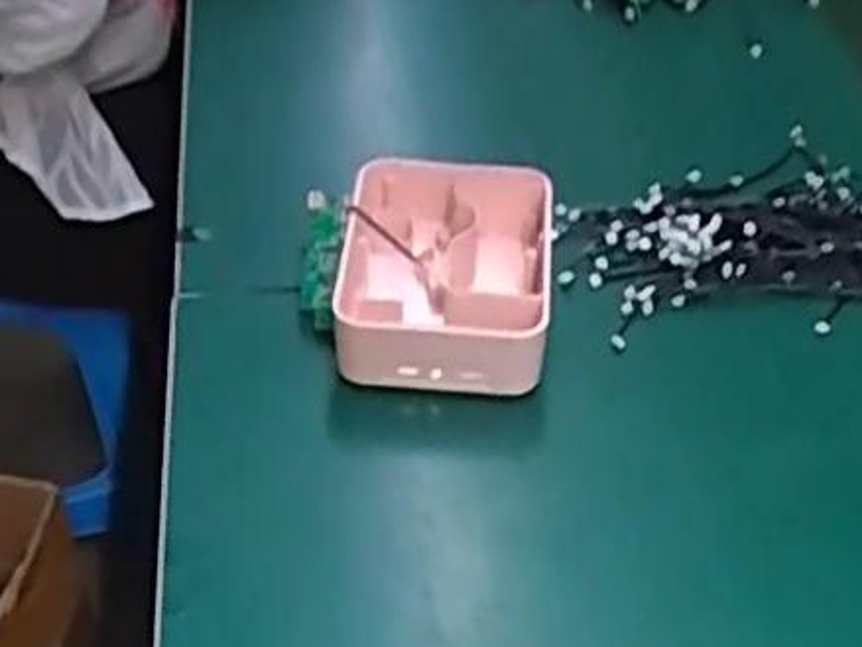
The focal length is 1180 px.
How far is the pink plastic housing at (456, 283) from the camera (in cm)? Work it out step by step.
Opposite edges: (442, 162), (442, 392)
Actual size ≈ 11.5 cm
Size in the image = 392 − 162 = 230 px
Distance from the camera = focal length × actual size ÷ size in the image = 1180 × 11.5 ÷ 230 = 59.0 cm
